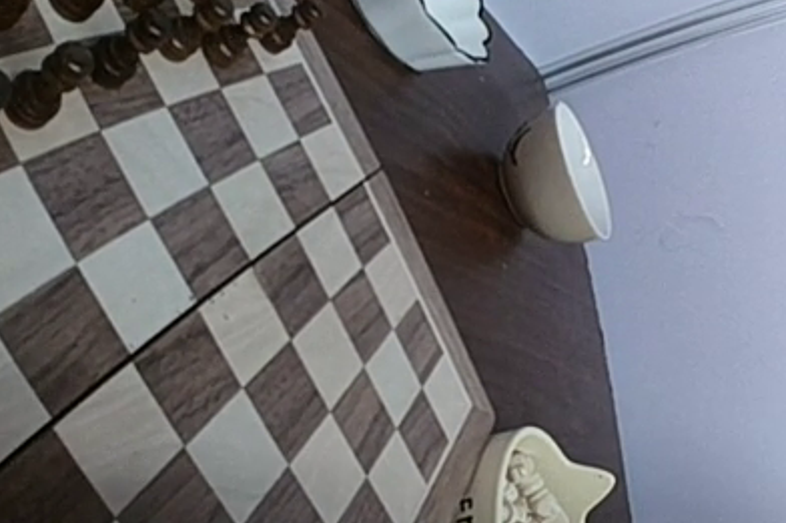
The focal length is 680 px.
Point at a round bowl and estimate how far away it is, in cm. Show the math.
Position in the image: (554, 187)
Opposite edges: (528, 125), (578, 241)
Span in the image = sqrt((578 - 528)^2 + (241 - 125)^2) = 126 px
Real span: about 9.7 cm
Depth = focal length * real span / span in the image = 680 * 9.7 / 126 = 52.3 cm
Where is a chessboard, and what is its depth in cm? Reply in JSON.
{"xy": [109, 407], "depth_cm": 15.9}
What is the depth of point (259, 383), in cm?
20.8
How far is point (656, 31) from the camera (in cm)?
73.1
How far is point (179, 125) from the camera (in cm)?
20.2
